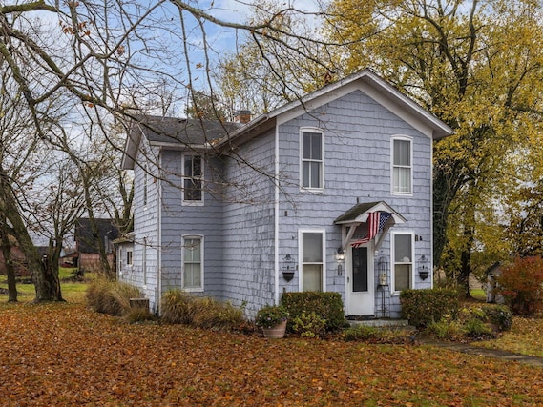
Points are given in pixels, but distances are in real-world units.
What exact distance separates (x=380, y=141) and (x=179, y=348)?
809 centimetres

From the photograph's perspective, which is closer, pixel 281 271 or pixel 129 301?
pixel 281 271

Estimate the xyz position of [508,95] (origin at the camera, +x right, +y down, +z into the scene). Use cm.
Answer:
(953, -434, 2369)

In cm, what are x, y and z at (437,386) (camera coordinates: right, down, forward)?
(267, 294, 946)

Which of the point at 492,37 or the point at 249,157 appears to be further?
the point at 492,37

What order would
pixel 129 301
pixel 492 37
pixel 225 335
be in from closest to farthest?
pixel 225 335 < pixel 129 301 < pixel 492 37

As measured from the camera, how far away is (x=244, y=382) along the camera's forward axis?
9.89 meters

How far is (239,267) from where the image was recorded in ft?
59.5

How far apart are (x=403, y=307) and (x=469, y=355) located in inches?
161

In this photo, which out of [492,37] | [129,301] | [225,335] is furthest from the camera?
[492,37]

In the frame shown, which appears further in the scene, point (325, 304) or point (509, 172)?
point (509, 172)

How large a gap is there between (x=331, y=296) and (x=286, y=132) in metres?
4.49

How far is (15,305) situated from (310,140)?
665 inches

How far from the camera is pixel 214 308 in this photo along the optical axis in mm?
16974

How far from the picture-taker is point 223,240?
19.7 metres

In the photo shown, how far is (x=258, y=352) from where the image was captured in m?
12.7

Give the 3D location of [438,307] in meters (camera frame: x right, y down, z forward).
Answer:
(4.60, 2.86, 16.22)

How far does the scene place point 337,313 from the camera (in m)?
15.3

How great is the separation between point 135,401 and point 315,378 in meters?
3.04

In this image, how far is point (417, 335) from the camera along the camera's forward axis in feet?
49.8

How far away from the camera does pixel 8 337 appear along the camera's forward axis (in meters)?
15.4

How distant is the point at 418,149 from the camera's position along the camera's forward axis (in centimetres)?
1748

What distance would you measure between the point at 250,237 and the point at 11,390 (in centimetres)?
874
